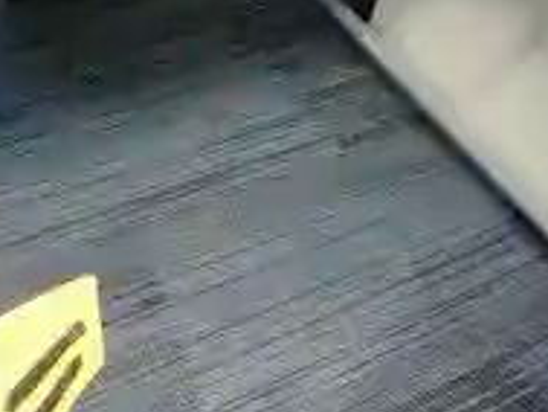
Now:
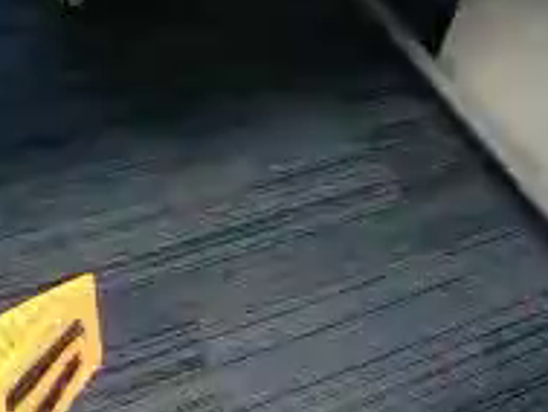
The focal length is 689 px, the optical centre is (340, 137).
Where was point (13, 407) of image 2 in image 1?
on the gripper
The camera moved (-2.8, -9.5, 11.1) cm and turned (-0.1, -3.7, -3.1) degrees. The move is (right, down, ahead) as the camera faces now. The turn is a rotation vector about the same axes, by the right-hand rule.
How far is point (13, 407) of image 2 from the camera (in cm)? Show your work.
Same point in image 1: it moves with the camera, so can't triangulate
Estimated depth: about 14.7 cm
